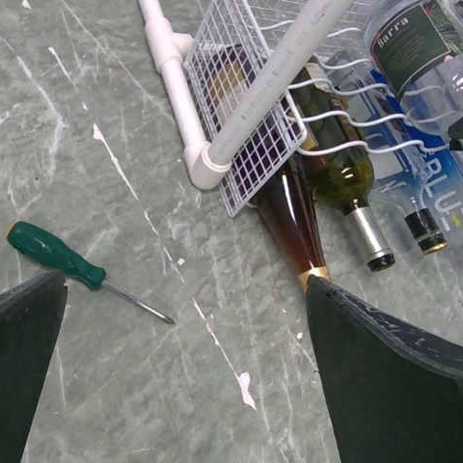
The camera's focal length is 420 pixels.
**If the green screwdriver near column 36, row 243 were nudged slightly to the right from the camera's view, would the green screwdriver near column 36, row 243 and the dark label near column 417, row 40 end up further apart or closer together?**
closer together

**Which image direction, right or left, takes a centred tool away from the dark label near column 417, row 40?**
left

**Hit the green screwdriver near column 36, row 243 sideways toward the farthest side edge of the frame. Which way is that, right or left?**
right

